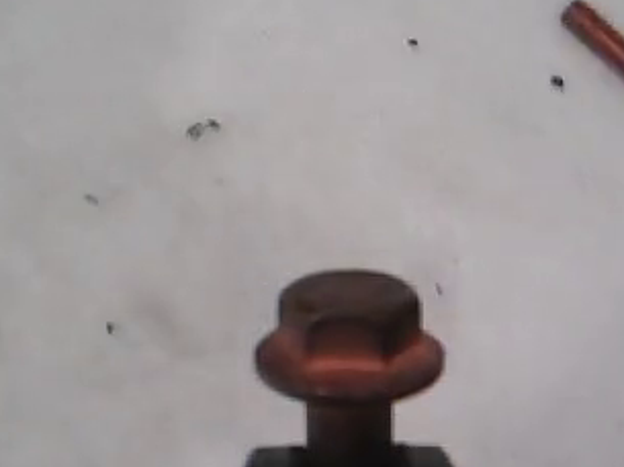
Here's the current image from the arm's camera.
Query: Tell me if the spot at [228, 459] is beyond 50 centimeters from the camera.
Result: No
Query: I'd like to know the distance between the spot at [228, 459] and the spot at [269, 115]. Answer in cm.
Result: 11.0
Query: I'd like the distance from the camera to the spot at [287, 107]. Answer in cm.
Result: 32.7
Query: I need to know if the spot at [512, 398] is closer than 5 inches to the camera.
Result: No
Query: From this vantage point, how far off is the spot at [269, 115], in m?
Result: 0.326
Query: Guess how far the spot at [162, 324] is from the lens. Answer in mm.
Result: 299
